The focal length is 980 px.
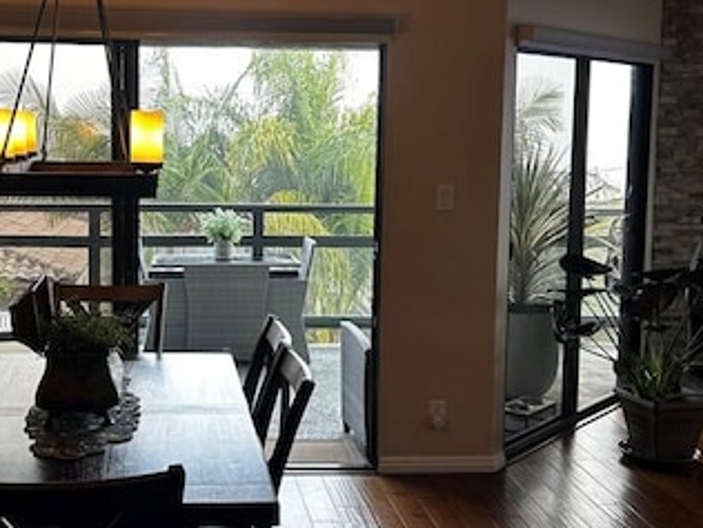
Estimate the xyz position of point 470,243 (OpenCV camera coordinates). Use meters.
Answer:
(0.54, -0.10, 4.61)

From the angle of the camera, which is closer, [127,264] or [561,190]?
[127,264]

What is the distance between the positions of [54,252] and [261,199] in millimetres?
1244

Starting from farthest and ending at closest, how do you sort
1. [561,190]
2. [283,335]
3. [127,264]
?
[561,190]
[127,264]
[283,335]

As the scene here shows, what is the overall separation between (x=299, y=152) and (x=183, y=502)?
10.7ft

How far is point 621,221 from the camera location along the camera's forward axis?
5.80 meters

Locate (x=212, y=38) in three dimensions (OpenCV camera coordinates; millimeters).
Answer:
(-614, -994, 4249)

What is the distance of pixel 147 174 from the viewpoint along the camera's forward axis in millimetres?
2497

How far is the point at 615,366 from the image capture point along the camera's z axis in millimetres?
5077

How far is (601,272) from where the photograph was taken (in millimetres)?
5066

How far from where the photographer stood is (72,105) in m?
4.33

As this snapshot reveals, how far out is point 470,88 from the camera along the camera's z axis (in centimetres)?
452

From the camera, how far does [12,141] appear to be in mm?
2620

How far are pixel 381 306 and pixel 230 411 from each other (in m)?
1.83

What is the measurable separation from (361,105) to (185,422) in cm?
246

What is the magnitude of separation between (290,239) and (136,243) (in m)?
1.13

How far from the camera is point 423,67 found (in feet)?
14.7

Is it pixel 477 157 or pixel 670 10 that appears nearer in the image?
pixel 477 157

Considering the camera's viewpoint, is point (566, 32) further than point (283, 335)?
Yes

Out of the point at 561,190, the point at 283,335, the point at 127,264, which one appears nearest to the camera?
the point at 283,335

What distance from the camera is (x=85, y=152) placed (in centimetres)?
437

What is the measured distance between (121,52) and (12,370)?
5.49 feet

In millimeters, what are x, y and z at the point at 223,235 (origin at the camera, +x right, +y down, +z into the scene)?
(-693, -157, 5242)
